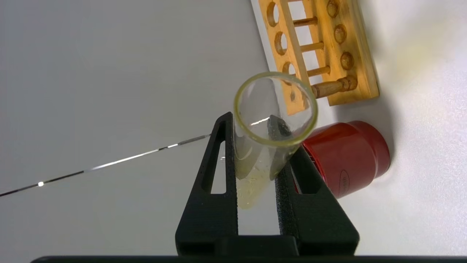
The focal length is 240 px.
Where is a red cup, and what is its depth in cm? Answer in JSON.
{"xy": [346, 146], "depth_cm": 23.5}
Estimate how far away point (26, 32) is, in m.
0.357
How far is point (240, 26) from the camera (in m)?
0.439
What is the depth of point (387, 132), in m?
0.246
